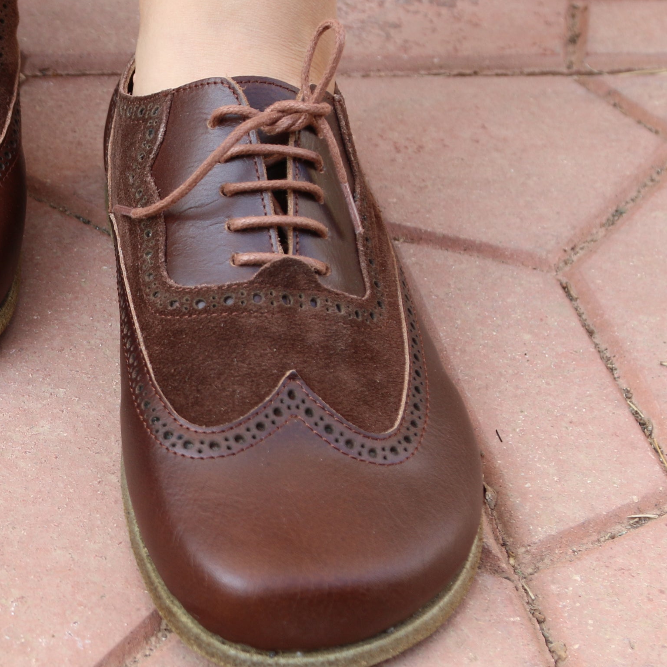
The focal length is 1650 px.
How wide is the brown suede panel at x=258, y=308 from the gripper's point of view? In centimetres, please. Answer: 9.7
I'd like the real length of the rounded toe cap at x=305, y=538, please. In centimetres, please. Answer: 9.9
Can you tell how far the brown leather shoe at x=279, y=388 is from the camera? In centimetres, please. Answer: 51.3
